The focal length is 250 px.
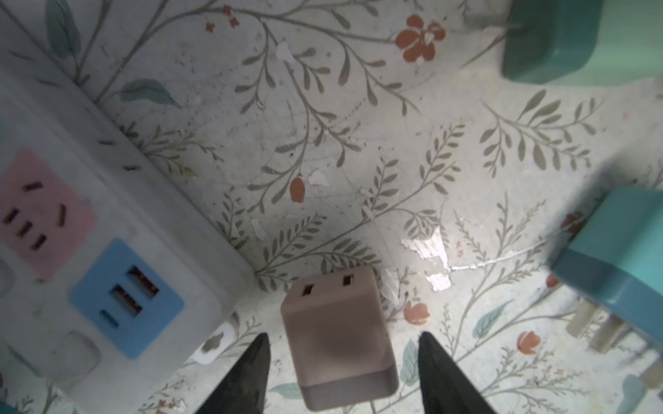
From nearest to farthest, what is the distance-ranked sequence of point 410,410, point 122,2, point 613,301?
point 613,301 → point 122,2 → point 410,410

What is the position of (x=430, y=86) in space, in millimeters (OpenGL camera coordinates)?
(43, 49, -107)

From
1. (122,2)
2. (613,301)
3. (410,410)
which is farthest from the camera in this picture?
(410,410)

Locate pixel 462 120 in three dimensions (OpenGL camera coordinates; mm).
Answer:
(57, 36, -108)

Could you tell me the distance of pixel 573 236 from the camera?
11.2cm

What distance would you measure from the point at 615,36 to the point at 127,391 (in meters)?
0.213

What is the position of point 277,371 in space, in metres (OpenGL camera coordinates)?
(-0.028, -0.080, -0.135)

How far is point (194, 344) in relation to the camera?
0.102 metres

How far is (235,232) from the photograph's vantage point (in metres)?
0.124

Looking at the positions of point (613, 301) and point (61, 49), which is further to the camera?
point (61, 49)

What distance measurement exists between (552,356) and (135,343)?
18.7cm

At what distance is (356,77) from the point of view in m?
0.109

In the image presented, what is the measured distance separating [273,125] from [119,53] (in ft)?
0.238

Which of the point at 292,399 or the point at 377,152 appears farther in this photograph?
the point at 292,399

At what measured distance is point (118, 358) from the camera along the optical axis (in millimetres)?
105

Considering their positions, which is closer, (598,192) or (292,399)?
(598,192)

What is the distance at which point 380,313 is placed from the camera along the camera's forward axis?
0.101 meters

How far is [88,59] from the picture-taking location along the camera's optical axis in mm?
116

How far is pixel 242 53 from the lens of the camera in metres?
0.111

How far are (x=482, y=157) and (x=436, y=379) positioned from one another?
8.5 centimetres

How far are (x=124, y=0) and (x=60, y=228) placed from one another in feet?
0.299

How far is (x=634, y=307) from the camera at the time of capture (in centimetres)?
9.0

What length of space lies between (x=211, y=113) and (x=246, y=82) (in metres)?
0.020
